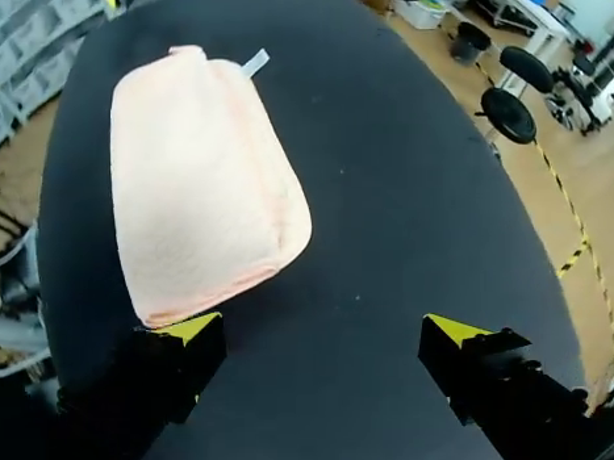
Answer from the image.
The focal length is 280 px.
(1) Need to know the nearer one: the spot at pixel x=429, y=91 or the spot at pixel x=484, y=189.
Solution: the spot at pixel x=484, y=189
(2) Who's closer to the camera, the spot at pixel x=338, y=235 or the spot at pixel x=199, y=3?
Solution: the spot at pixel x=338, y=235
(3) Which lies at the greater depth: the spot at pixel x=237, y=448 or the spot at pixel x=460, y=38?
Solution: the spot at pixel x=460, y=38
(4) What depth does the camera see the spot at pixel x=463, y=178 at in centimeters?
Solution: 31.2cm
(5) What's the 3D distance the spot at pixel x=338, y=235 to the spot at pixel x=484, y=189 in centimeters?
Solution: 20.9cm
